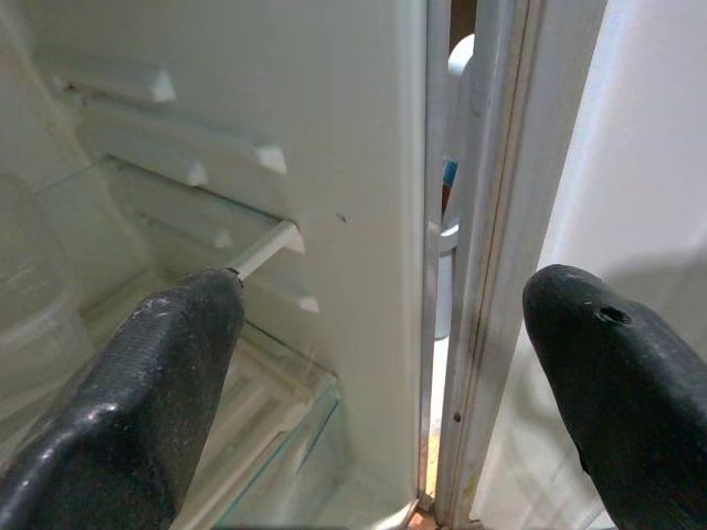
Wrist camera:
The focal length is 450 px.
- the point at x=12, y=88 distance from viewpoint: 34 cm
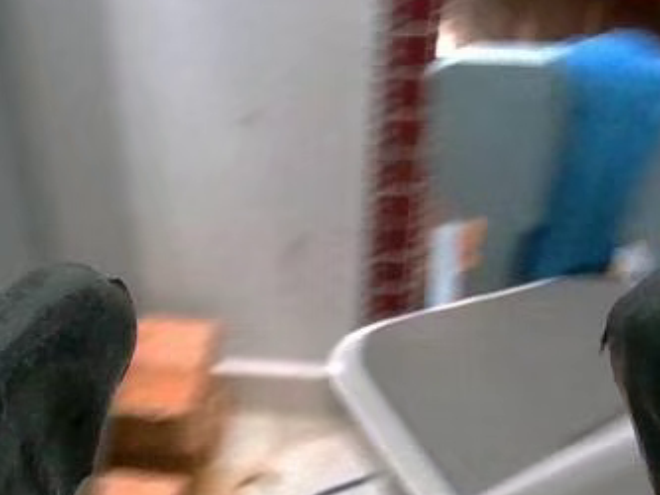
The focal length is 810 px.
- the point at x=276, y=10 distance from viewpoint: 92 cm
